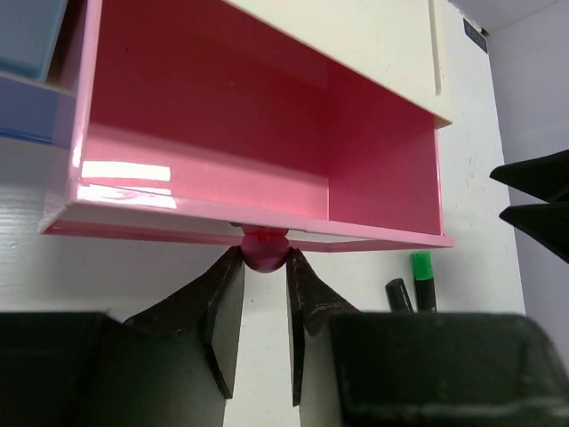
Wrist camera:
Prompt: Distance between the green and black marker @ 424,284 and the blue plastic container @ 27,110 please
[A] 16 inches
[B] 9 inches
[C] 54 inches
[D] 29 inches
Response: [A] 16 inches

